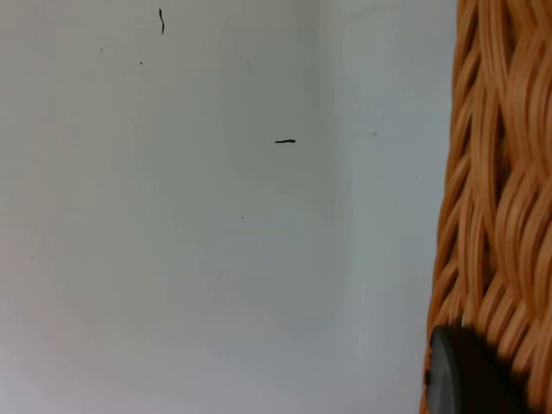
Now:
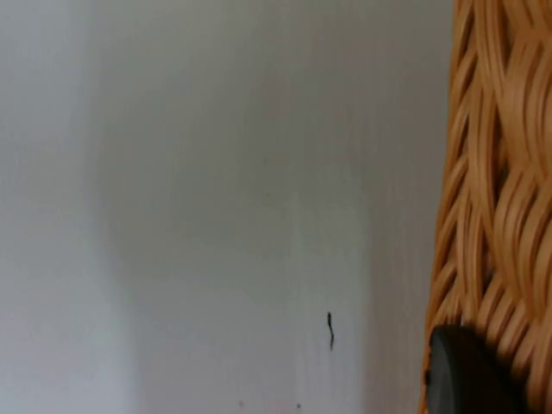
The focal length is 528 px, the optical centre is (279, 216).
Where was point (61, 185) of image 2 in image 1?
out of view
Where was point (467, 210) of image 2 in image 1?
moved
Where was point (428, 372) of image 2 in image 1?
on the gripper
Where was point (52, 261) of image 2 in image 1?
out of view
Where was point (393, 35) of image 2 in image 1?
out of view
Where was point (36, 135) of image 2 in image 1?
out of view
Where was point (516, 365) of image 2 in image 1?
on the gripper
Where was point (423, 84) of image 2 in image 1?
out of view
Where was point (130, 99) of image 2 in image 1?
out of view
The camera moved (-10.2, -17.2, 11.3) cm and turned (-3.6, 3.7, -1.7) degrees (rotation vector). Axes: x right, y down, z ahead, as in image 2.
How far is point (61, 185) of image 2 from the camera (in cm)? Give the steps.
In image 1: out of view, so can't triangulate
Depth by eye ≈ 13.3 cm
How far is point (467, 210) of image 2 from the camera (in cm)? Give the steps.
In image 1: it moved, so can't triangulate
Depth by eye ≈ 11.9 cm
